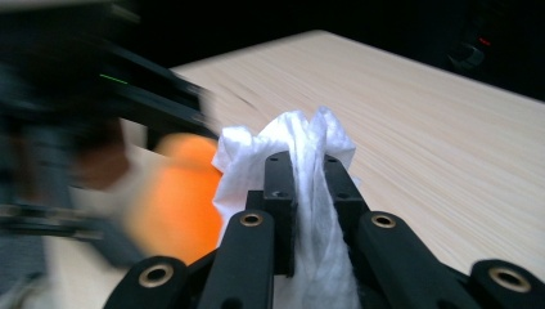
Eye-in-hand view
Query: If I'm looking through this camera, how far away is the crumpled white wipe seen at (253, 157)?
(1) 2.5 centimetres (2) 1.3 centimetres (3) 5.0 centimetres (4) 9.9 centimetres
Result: 4
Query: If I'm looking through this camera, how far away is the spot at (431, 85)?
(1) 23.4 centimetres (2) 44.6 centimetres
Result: 2
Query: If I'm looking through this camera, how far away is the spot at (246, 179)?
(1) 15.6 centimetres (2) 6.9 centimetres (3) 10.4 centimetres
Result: 3
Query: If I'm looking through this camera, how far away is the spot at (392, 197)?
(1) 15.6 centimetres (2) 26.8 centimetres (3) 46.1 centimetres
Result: 2
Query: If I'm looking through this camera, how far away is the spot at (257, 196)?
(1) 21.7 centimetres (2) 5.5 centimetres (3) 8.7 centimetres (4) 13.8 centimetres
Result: 3
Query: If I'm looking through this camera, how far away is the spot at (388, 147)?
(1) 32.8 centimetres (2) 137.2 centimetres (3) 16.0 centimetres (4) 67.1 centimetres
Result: 1
